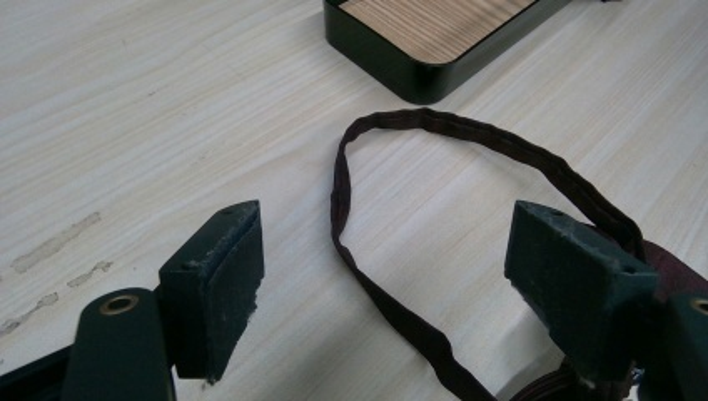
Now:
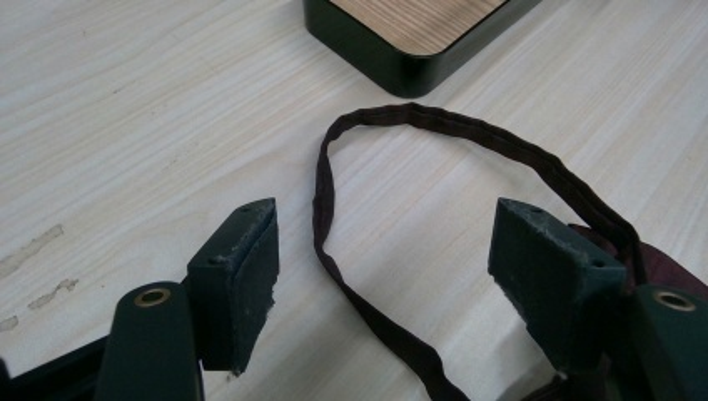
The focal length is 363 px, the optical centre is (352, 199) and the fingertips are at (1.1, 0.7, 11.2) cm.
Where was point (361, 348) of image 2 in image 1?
[374, 333]
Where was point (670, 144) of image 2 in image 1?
[675, 152]
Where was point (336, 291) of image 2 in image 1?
[351, 279]
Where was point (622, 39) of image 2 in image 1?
[627, 53]
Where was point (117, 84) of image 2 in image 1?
[153, 87]
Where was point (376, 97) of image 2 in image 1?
[391, 103]
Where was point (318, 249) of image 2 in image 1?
[335, 240]
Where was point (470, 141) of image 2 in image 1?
[479, 144]
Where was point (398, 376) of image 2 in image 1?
[409, 361]
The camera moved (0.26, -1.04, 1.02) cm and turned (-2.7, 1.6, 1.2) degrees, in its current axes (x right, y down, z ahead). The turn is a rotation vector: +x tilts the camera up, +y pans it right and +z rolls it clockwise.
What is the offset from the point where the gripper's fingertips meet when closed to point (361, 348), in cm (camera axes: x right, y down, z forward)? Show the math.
Same point in image 1: (374, 333)
Lens distortion: small
With the camera's turn undone = (374, 333) rotated by (2.7, -1.6, -1.2) degrees = (366, 313)
Shift in y = 313 - 348 = -35 px
Pixels from centre = 313 - 199 = 114 px
Depth = (focal length * move down - pixels from centre * move ahead) / shift = (363 * (-1.04) - 114 * 1.02) / (-35) = (-377.52 - 116.28) / (-35) = -493.8 / (-35) = 14.1 cm
Right of the camera = (x - centre x) * depth / focal length = (361 - 352) * 14.1 / 363 = 0.3 cm
Down from the camera = (y - centre y) * depth / focal length = (348 - 199) * 14.1 / 363 = 5.8 cm
From the fingertips = (right, down, depth) - fingertips = (0.3, 5.8, 14.1) - (1.1, 0.7, 11.2) = (-0.8, 5.1, 2.9) cm
Between the fingers? no
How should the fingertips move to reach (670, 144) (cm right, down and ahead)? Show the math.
Same point in image 1: (675, 152)
Lens distortion: small
With the camera's turn undone = (675, 152) rotated by (2.7, -1.6, -1.2) degrees = (658, 129)
Shift in y = 129 - 144 = -15 px
Pixels from centre = 129 - 199 = -70 px
Depth = (focal length * move down - pixels from centre * move ahead) / shift = (363 * (-1.04) - (-70) * 1.02) / (-15) = (-377.52 - (-71.4)) / (-15) = -306.12 / (-15) = 20.4 cm
Right of the camera: about 18.1 cm
Down from the camera: about -3.2 cm
From the fingertips = (right, down, depth) - fingertips = (18.1, -3.2, 20.4) - (1.1, 0.7, 11.2) = (17.0, -3.9, 9.2) cm
Between the fingers? no
